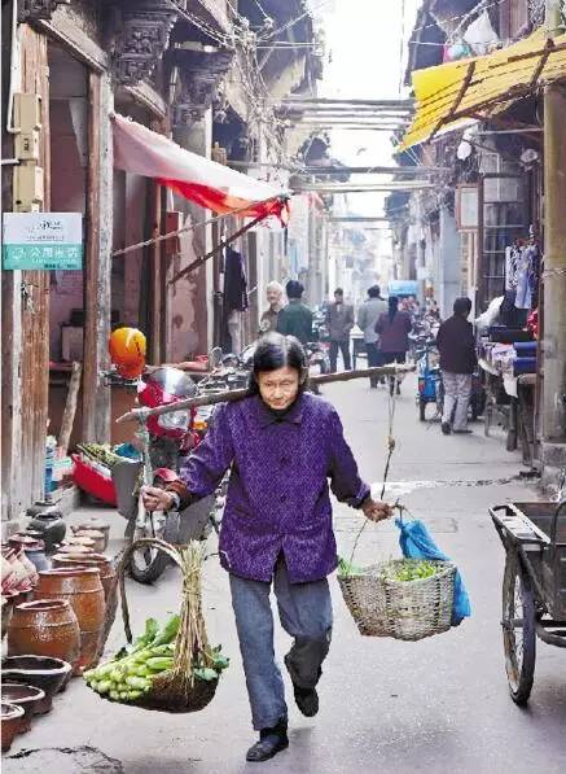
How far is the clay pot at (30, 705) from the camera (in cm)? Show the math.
Opposite edges: (25, 683), (25, 729)
True size ≈ 18.3 cm
Apparent size = 729 − 683 = 46 px
Focal length ≈ 1430 px
Depth = focal length × true size / apparent size = 1430 × 18.3 / 46 = 568.9 cm
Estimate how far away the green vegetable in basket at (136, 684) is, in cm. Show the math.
Opposite edges: (125, 681), (150, 683)
True size ≈ 9.2 cm
Apparent size = √((150 − 125)² + (683 − 681)²) = 25 px
Depth = focal length × true size / apparent size = 1430 × 9.2 / 25 = 526.2 cm
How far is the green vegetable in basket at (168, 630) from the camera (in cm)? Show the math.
Opposite edges: (180, 617), (155, 645)
True size ≈ 14.7 cm
Apparent size = √((180 − 155)² + (645 − 617)²) = 38 px
Depth = focal length × true size / apparent size = 1430 × 14.7 / 38 = 553.2 cm
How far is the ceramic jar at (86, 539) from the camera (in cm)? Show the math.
Opposite edges: (73, 532), (106, 546)
True size ≈ 21.5 cm
Apparent size = √((106 − 73)² + (546 − 532)²) = 36 px
Depth = focal length × true size / apparent size = 1430 × 21.5 / 36 = 854.0 cm
